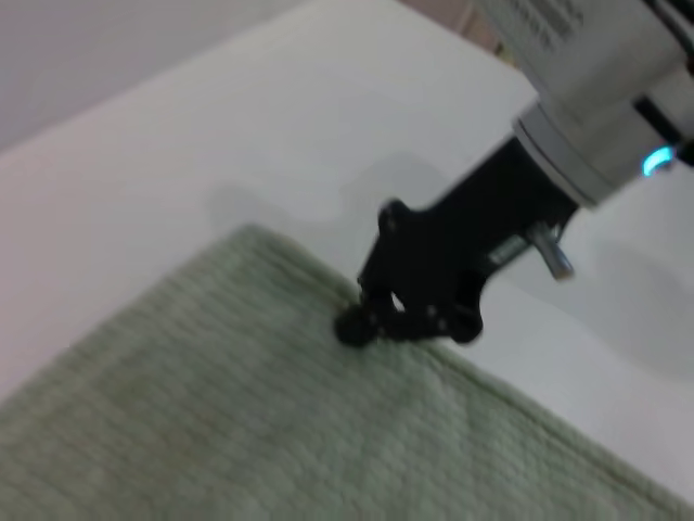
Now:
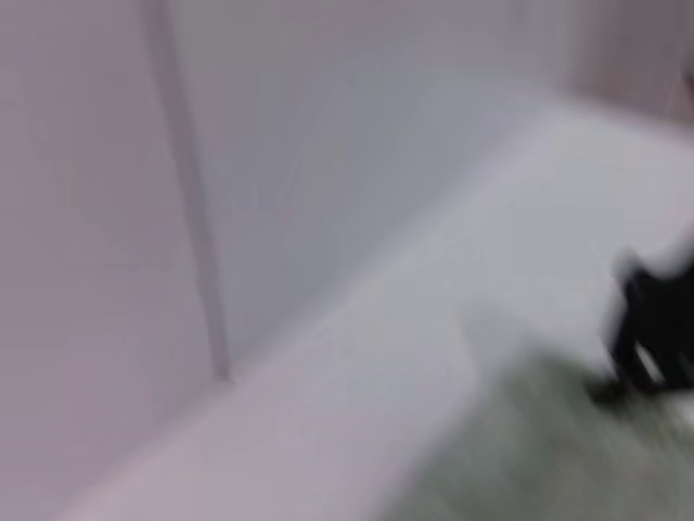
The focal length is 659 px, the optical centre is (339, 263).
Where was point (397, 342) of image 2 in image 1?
[111, 269]
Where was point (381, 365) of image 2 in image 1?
[83, 295]
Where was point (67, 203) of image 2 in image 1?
out of view
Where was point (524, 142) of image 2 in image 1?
[308, 55]
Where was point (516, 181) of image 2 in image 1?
[290, 98]
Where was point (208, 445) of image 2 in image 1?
out of view
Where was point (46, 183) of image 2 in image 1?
out of view
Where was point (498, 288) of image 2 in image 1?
[245, 217]
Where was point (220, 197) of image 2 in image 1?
out of view
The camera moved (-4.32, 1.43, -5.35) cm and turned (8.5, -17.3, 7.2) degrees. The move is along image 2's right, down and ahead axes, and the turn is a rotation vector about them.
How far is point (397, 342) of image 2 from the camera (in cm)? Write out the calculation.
Same point in image 1: (111, 269)
Lens distortion: small
Without the rotation = (111, 269) rotated by (-8.5, 17.3, -7.2) degrees = (325, 380)
Parallax in x = 325 − 397 = -72 px
Pixels from centre = 325 − 339 = -14 px
Depth = (focal length × move right − pixels from centre × move ahead) ÷ parallax = (659 × (-4.32) − (-14) × (-5.35)) ÷ (-72) = (-2846.88 − 74.9) ÷ (-72) = -2921.78 ÷ (-72) = 40.6 cm
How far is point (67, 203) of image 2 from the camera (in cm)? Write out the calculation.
Same point in image 1: out of view, so can't triangulate
Depth by eye ≈ 30.3 cm
